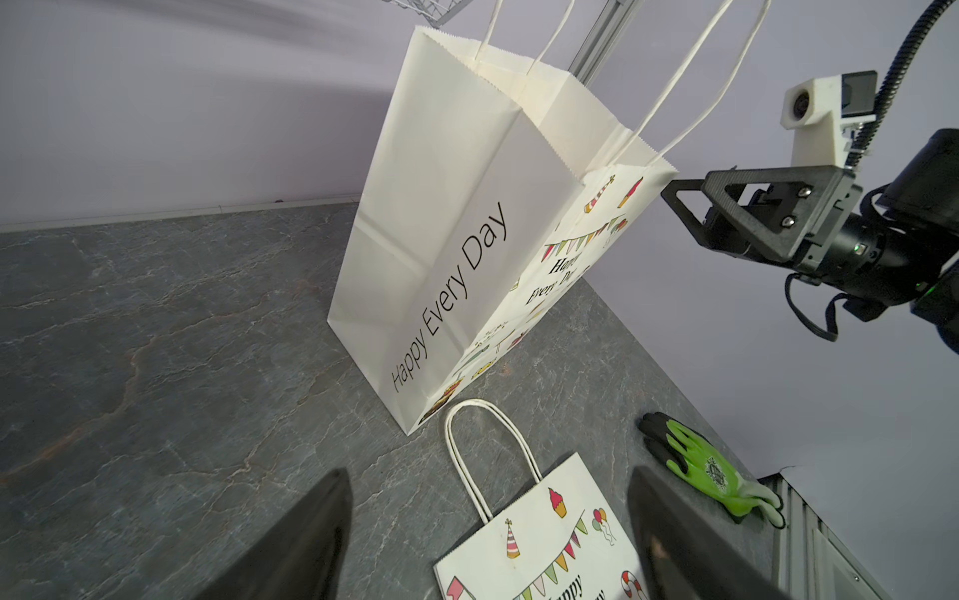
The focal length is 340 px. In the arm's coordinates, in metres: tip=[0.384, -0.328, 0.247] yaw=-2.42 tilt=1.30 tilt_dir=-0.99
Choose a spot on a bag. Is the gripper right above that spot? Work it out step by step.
Bag: pixel (467, 234)
Where the gripper would land: (340, 594)
Gap right in the image ≈ 0.001 m
Gap up in the image ≈ 0.147 m
Image right, in the arm's axes = (cos(yaw), sin(yaw)) = (cos(-2.42), sin(-2.42)) = (-0.751, -0.661)
Image up, in the arm's axes = (-sin(yaw), cos(yaw)) = (0.661, -0.751)
Move = gap right * image right + gap up * image up = 0.001 * (-0.751, -0.661) + 0.147 * (0.661, -0.751) = (0.096, -0.111) m
Goal = tip + move = (0.384, -0.328) + (0.096, -0.111) = (0.480, -0.439) m
Distance to move = sqrt(0.096^2 + (-0.111)^2) = 0.147 m
Lined up (within 0.02 m)? 0.147 >= 0.02, so no
